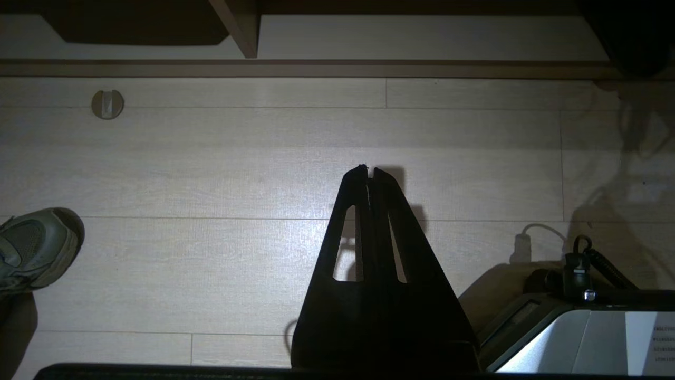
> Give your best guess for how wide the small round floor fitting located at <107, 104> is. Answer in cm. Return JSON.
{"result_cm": 5.9}
